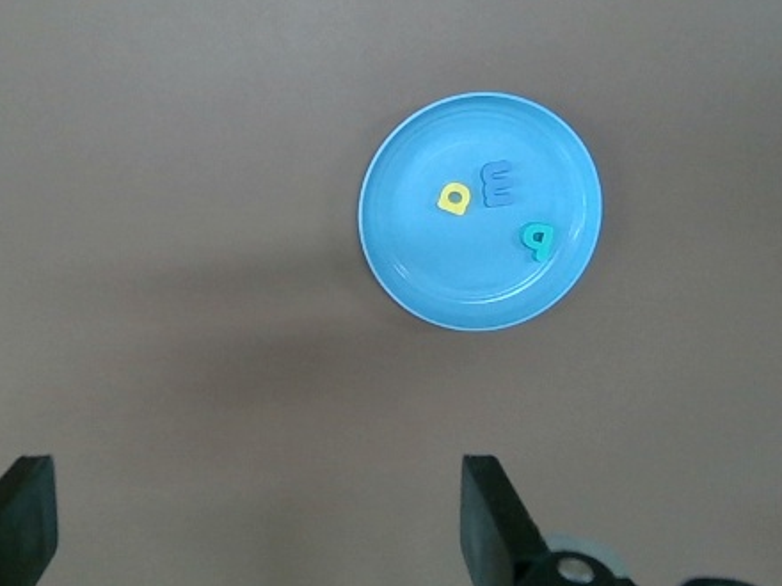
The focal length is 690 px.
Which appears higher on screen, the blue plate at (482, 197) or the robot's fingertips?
The blue plate at (482, 197).
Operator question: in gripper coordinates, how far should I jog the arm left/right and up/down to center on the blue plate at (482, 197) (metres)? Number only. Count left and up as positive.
(-0.158, 0.036)
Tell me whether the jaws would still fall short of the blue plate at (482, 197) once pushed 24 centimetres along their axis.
Yes.
